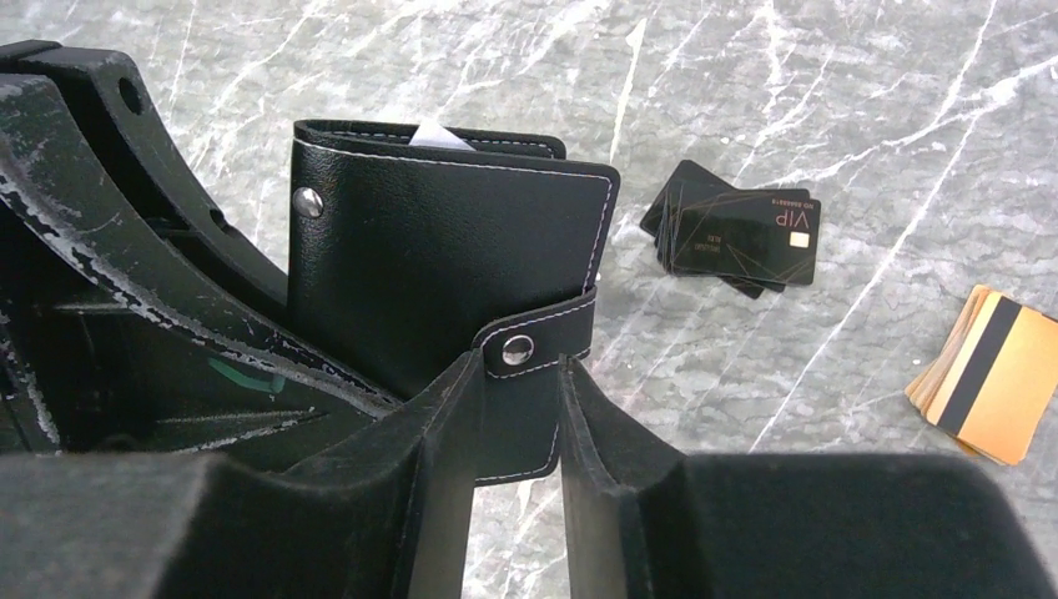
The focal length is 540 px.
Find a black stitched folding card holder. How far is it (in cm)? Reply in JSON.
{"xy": [449, 237], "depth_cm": 12.9}
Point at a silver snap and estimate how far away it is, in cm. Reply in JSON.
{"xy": [519, 346], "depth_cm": 14.8}
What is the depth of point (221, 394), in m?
0.12
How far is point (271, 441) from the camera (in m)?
0.13
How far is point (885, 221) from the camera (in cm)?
33.7
